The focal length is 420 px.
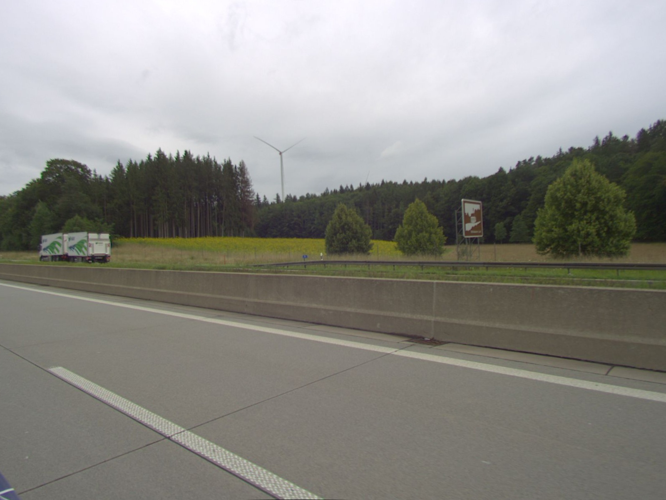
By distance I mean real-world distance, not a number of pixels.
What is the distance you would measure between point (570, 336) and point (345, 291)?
3.92 m

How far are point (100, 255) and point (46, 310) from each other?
129 ft

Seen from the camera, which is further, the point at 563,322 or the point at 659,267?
the point at 659,267

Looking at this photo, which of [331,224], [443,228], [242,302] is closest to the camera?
[242,302]

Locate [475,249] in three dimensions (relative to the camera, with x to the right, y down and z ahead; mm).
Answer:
(9825, -32, 29671)

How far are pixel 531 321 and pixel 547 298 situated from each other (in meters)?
0.41

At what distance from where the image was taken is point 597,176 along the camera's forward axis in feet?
99.4

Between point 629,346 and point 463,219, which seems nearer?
point 629,346

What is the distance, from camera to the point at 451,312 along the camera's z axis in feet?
23.3

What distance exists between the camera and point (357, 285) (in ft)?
27.2

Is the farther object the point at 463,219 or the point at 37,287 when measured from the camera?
the point at 463,219

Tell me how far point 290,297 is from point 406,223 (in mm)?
32940

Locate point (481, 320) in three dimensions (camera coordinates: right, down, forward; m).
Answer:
(2.35, 1.09, 6.84)

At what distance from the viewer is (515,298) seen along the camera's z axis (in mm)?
6559

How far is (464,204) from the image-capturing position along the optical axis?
1076 inches

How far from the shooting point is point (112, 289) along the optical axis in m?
15.0

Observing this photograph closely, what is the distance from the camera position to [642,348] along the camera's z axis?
5549mm

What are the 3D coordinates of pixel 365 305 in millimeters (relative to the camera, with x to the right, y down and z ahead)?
(614, 1048, 8150)

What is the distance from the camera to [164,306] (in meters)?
11.6

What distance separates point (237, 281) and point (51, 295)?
30.1ft

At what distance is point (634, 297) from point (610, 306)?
29 centimetres

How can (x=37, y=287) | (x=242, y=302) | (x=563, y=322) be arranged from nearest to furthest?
(x=563, y=322), (x=242, y=302), (x=37, y=287)

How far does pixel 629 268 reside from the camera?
20.4 meters
